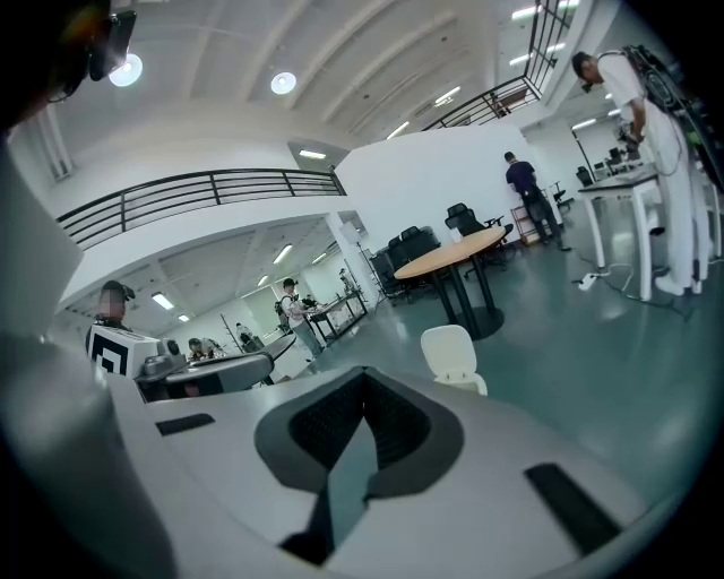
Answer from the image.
The additional distance from the camera to point <279, 187>, beyond point <410, 326>, is 0.95 m.
Point <477, 350> lies at roughly 1.10 m from the camera.
The z-distance from the camera to point <333, 307> is 3.03 m.
